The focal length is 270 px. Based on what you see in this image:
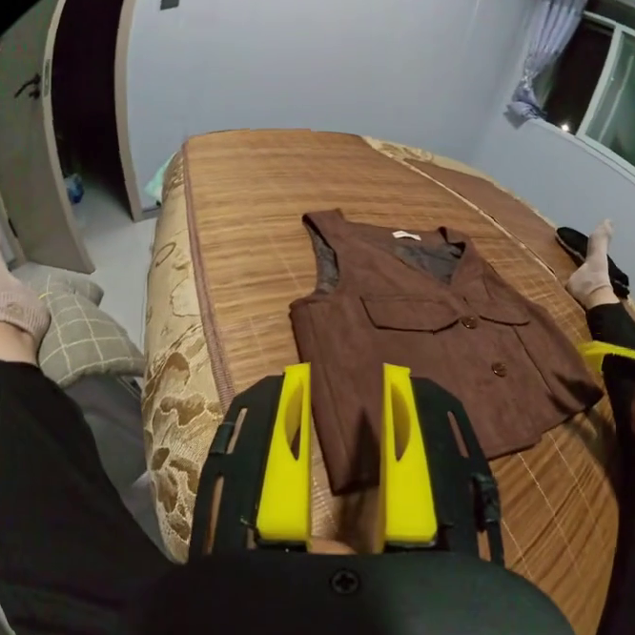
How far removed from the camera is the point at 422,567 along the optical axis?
3.6 cm

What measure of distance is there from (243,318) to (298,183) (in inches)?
19.15

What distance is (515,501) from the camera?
0.592 ft

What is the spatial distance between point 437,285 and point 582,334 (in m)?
0.410

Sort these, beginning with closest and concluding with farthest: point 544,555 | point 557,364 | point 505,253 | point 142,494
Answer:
1. point 544,555
2. point 557,364
3. point 142,494
4. point 505,253

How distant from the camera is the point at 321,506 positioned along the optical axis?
0.174 meters

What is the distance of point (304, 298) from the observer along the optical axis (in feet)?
1.086

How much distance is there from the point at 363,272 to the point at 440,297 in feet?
0.415

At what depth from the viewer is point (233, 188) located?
1.912ft

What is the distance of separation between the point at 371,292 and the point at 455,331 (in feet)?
0.425

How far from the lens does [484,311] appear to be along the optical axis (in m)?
0.392

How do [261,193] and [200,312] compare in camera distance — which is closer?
[200,312]

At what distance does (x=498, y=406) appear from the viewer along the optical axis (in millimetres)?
257

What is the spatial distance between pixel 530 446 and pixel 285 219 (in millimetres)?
523

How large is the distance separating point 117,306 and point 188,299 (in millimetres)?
1223

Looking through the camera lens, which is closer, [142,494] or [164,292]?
[164,292]

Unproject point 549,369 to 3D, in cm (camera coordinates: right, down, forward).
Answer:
(36.3, 6.4, 31.5)

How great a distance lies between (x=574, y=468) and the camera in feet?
0.669

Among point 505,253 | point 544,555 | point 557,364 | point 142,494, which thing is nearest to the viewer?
point 544,555

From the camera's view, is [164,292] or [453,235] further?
[453,235]

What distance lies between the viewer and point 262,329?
29.5cm

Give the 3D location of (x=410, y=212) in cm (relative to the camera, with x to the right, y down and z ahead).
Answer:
(22.5, -27.2, 63.3)

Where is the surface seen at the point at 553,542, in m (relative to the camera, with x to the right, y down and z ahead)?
(0.252, 0.228, 0.141)
